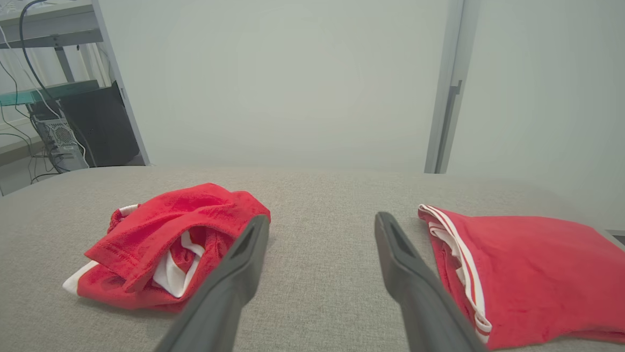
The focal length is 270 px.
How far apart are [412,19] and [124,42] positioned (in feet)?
2.723

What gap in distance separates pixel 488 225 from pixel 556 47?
25.36 inches

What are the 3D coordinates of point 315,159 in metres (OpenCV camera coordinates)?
(0.010, -0.053, 0.866)

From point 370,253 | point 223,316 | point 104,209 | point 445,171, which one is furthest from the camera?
point 445,171

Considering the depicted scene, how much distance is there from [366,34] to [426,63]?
0.173m

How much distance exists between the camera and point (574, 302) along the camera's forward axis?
0.196 metres

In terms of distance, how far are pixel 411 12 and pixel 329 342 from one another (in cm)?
74.0

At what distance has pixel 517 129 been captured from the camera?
0.719 m

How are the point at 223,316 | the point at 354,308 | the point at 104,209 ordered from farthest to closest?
the point at 104,209 > the point at 354,308 > the point at 223,316

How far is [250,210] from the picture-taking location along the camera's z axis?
274 mm

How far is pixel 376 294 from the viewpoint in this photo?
9.30 inches

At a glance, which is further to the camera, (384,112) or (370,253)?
(384,112)

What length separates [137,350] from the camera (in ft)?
0.673

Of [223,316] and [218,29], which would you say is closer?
[223,316]

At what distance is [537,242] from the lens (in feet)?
0.800

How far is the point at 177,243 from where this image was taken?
0.222 metres

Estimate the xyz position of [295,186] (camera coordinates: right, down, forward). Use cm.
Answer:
(-2.8, 1.8, 44.4)

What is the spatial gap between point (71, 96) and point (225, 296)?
176.6 cm

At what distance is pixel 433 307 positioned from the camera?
0.064m

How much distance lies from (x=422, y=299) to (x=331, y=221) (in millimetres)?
274

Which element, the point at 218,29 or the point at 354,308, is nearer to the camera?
the point at 354,308

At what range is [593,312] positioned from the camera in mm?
187

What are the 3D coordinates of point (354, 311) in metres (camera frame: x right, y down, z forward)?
(0.036, 0.119, 0.222)
